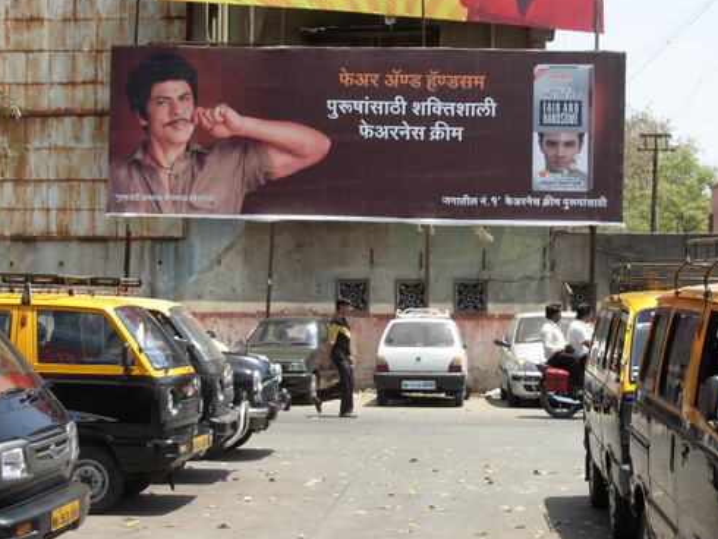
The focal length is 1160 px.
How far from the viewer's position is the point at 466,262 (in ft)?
91.4

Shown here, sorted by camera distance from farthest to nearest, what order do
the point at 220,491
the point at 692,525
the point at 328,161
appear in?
1. the point at 328,161
2. the point at 220,491
3. the point at 692,525

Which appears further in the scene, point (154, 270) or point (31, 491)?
point (154, 270)

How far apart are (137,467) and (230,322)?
57.3 ft

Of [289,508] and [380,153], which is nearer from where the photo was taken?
[289,508]

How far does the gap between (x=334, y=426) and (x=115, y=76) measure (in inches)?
473

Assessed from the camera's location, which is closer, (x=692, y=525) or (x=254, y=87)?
(x=692, y=525)

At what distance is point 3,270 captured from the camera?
28.6 meters

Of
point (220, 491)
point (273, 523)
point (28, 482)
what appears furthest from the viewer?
point (220, 491)

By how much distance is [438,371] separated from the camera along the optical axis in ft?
72.8

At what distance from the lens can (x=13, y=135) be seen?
1111 inches

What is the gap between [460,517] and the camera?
33.3 feet

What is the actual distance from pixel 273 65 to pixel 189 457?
17335 millimetres

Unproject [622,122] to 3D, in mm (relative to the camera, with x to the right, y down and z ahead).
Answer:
(5926, -3318, 26180)

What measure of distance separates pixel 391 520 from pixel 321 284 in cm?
1799

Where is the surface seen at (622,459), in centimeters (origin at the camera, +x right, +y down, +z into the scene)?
(191, 138, 844)

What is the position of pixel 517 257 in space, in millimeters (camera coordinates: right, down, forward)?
(3816, -299, 27870)

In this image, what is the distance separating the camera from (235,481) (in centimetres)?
1237

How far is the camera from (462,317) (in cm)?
2728

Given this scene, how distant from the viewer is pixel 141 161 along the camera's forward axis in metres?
26.6

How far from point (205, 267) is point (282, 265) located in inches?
72.0

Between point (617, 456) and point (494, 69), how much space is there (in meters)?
18.8

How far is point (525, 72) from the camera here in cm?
2633
